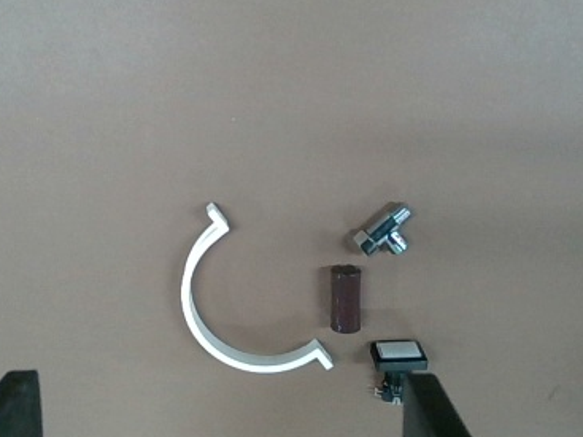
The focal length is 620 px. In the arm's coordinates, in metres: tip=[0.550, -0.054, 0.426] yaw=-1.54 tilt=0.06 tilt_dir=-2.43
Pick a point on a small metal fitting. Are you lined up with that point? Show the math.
Small metal fitting: at (391, 231)
Spot straight below the gripper: (233, 181)
Error right in the picture ≈ 0.150 m
Error up in the picture ≈ -0.051 m
Picture right, in the arm's axes = (cos(yaw), sin(yaw)) = (cos(-1.54), sin(-1.54)) = (0.031, -1.000)
Picture up, in the arm's axes = (-sin(yaw), cos(yaw)) = (1.000, 0.031)
Move = error right · picture right + error up · picture up = 0.150 · (0.031, -1.000) + (-0.051) · (1.000, 0.031) = (-0.046, -0.152) m
New position = tip + move = (0.550, -0.054) + (-0.046, -0.152) = (0.504, -0.206) m
Length of the move = √((-0.046)² + (-0.152)²) = 0.159 m
Lined up (within 0.02 m)? 0.159 ≥ 0.02, so no
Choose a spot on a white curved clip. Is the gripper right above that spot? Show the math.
White curved clip: at (204, 331)
Spot straight below the gripper: (233, 181)
Error right in the picture ≈ -0.034 m
Error up in the picture ≈ -0.147 m
Picture right, in the arm's axes = (cos(yaw), sin(yaw)) = (cos(-1.54), sin(-1.54)) = (0.031, -1.000)
Picture up, in the arm's axes = (-sin(yaw), cos(yaw)) = (1.000, 0.031)
Move = error right · picture right + error up · picture up = -0.034 · (0.031, -1.000) + (-0.147) · (1.000, 0.031) = (-0.148, 0.029) m
New position = tip + move = (0.550, -0.054) + (-0.148, 0.029) = (0.402, -0.025) m
Length of the move = √((-0.148)² + 0.029²) = 0.151 m
Lined up (within 0.02 m)? 0.151 ≥ 0.02, so no
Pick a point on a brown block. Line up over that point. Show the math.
Brown block: at (347, 296)
Spot straight below the gripper: (233, 181)
Error right in the picture ≈ 0.106 m
Error up in the picture ≈ -0.112 m
Picture right, in the arm's axes = (cos(yaw), sin(yaw)) = (cos(-1.54), sin(-1.54)) = (0.031, -1.000)
Picture up, in the arm's axes = (-sin(yaw), cos(yaw)) = (1.000, 0.031)
Move = error right · picture right + error up · picture up = 0.106 · (0.031, -1.000) + (-0.112) · (1.000, 0.031) = (-0.109, -0.109) m
New position = tip + move = (0.550, -0.054) + (-0.109, -0.109) = (0.441, -0.163) m
Length of the move = √((-0.109)² + (-0.109)²) = 0.154 m
Lined up already (within 0.02 m)? 0.154 ≥ 0.02, so no
